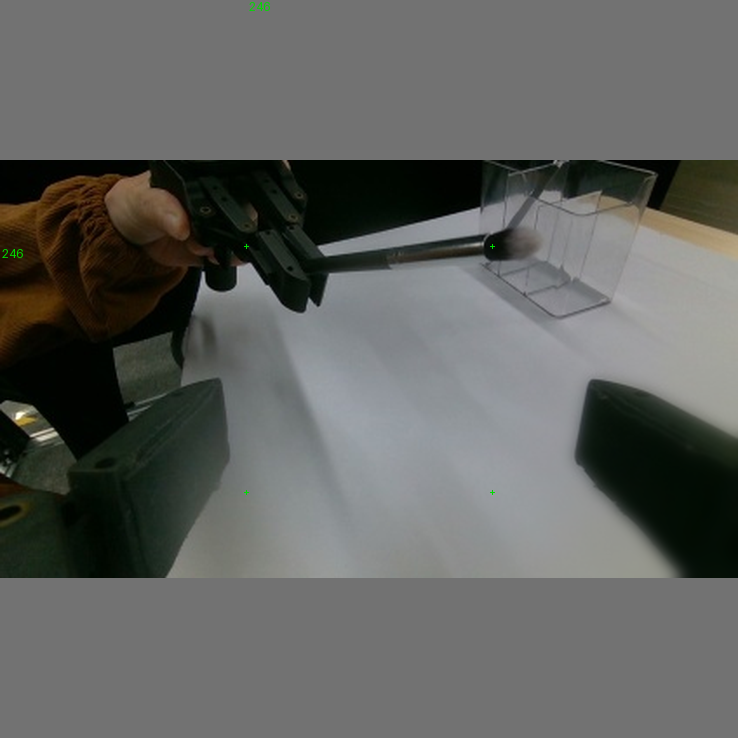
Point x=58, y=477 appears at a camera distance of 46.5 inches.
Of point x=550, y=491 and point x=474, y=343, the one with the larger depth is point x=474, y=343.
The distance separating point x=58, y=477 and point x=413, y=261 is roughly 59.0 inches.
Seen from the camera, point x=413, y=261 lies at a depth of 4.9 inches.
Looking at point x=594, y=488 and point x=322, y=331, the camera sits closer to point x=594, y=488.
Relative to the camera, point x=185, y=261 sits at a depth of 10.7 inches.
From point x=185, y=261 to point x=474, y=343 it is 8.9 inches.
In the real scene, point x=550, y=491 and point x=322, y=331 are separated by 8.7 inches, point to point.
